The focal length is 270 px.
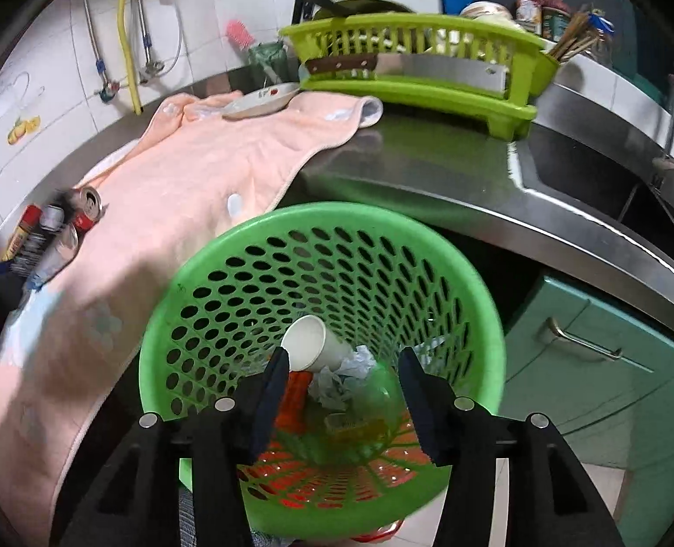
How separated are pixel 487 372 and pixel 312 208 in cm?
20.7

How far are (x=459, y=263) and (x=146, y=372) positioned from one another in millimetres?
255

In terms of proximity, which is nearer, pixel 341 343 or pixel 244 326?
pixel 244 326

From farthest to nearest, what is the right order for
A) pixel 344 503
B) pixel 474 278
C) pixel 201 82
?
pixel 201 82, pixel 474 278, pixel 344 503

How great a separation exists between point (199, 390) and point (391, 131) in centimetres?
37.9

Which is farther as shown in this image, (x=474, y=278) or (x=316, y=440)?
(x=316, y=440)

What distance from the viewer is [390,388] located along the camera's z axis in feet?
1.108

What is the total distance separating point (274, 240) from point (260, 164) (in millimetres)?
90

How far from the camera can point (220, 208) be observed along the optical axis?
25.1cm

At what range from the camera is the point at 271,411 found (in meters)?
0.086

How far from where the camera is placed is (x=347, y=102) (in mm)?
339

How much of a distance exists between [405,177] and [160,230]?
236 millimetres

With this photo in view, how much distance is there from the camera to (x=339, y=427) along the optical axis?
29.9 centimetres

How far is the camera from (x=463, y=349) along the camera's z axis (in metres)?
0.180

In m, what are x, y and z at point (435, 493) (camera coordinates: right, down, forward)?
(0.050, 0.111, 0.096)

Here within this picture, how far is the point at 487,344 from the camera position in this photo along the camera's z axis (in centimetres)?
15.0

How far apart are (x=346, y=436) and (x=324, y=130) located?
0.381m

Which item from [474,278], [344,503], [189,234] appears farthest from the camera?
[189,234]

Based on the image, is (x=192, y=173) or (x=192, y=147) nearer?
(x=192, y=173)

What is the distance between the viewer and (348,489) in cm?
15.2

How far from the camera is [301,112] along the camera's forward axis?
373 mm

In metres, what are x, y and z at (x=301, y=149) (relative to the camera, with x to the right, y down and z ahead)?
(-0.039, -0.136, 0.273)

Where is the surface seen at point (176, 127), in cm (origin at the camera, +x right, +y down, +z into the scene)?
(-42.4, -39.2, 54.4)
